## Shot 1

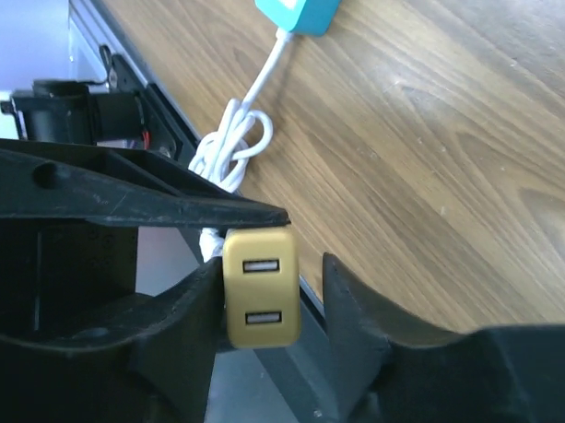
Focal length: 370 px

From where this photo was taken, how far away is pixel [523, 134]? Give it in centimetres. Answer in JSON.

{"estimate_cm": 18.2}

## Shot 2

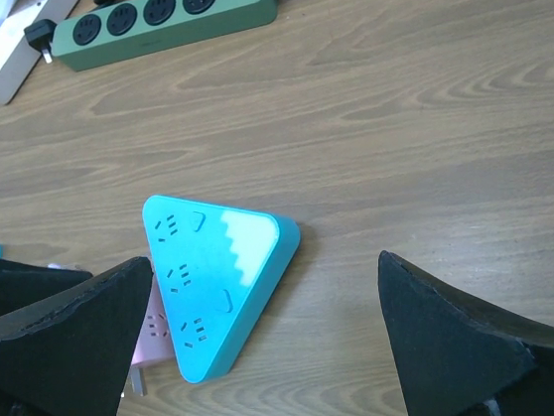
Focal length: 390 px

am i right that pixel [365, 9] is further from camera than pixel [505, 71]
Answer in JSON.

{"estimate": true}

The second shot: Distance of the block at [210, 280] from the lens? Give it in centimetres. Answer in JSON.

{"estimate_cm": 28.0}

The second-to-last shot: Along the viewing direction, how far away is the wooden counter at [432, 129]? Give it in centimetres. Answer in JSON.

{"estimate_cm": 21.6}

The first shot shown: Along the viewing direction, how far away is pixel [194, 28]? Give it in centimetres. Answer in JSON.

{"estimate_cm": 37.0}

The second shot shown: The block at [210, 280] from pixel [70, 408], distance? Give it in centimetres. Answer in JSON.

{"estimate_cm": 18.8}

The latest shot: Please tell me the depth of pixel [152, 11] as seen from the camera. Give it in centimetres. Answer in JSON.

{"estimate_cm": 38.1}

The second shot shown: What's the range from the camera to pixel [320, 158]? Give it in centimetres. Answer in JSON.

{"estimate_cm": 31.8}

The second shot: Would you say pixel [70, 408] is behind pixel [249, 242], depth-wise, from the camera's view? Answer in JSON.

{"estimate": false}

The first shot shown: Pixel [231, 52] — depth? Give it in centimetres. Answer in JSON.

{"estimate_cm": 33.5}

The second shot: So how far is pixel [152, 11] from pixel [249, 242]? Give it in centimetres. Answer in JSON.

{"estimate_cm": 26.4}

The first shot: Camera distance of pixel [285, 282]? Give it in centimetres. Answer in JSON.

{"estimate_cm": 12.6}

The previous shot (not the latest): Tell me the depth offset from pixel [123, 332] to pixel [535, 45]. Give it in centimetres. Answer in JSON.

{"estimate_cm": 9.5}

